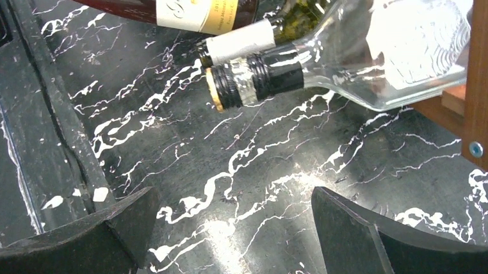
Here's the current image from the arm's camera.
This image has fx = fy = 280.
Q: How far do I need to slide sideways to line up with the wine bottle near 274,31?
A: Right: 3.5 cm
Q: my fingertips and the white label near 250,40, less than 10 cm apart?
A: No
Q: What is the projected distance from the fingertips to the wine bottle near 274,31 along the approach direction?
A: Approx. 15.4 cm
